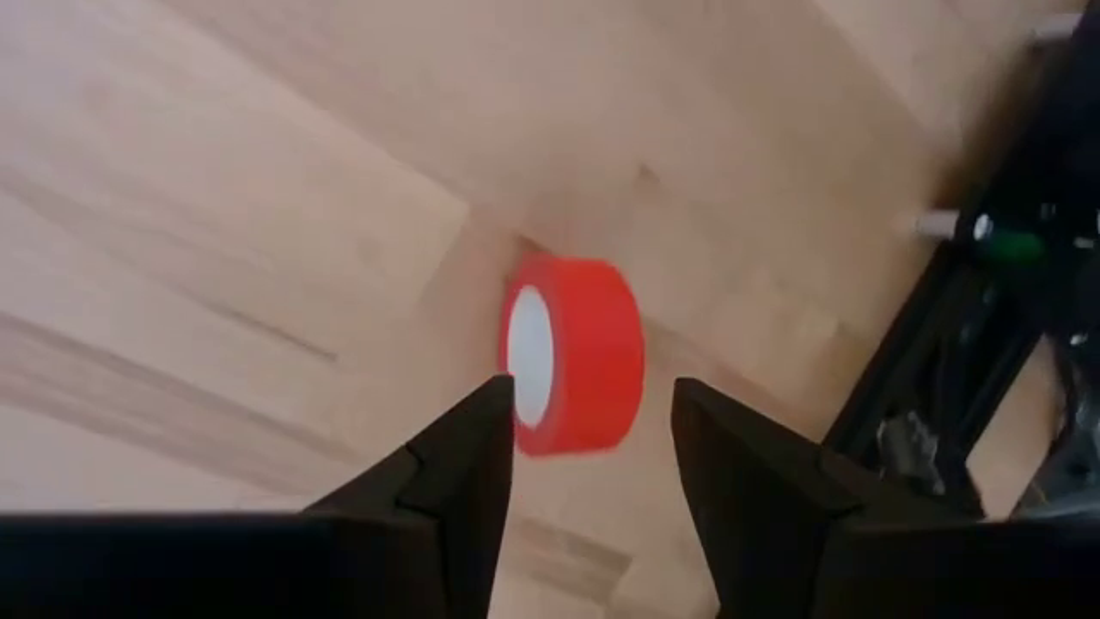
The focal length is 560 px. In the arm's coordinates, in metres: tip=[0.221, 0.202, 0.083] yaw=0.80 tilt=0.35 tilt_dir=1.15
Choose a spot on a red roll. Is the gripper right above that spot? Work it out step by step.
Red roll: at (571, 320)
Going straight down, the gripper lands at: (486, 299)
Gap right in the image ≈ 0.011 m
Gap up in the image ≈ 0.005 m, ignoring height (the point only appears below the landing spot because of the viewpoint)
Image right, in the arm's axes = (cos(yaw), sin(yaw)) = (cos(0.80), sin(0.80)) = (0.697, 0.717)
Image up, in the arm's axes = (-sin(yaw), cos(yaw)) = (-0.717, 0.697)
Move = gap right × image right + gap up × image up = 0.011 × (0.697, 0.717) + 0.005 × (-0.717, 0.697) = (0.004, 0.011) m
Target = tip + move = (0.221, 0.202) + (0.004, 0.011) = (0.225, 0.213) m
Distance to move = √(0.004² + 0.011²) = 0.012 m
Lined up (within 0.02 m)? 0.012 < 0.02, so yes
